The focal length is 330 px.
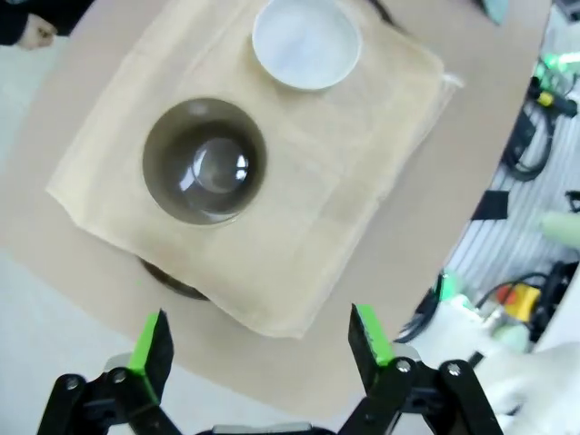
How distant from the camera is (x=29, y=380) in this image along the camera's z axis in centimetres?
45.4

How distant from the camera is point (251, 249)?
382 mm

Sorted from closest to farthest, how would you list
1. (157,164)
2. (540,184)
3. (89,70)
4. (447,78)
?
(157,164)
(89,70)
(447,78)
(540,184)

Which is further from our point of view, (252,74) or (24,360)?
(24,360)

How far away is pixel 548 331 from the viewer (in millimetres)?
604

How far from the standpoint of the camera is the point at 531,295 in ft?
1.851

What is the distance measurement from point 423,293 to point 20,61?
1.703m

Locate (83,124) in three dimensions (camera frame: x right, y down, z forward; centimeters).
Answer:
(-24.8, -11.3, 33.3)

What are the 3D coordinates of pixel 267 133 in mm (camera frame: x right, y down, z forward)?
(-25, -96, 365)

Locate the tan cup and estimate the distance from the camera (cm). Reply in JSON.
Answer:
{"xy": [205, 160], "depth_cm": 36.1}

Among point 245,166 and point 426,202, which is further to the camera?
point 426,202

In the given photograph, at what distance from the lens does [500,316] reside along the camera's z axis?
58.3cm

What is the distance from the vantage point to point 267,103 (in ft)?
1.181

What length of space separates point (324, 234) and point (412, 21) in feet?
1.045

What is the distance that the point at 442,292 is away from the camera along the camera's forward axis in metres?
0.574

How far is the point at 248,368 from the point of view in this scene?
0.411 meters

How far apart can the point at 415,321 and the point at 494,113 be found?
1.266 feet

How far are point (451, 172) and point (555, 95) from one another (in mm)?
471
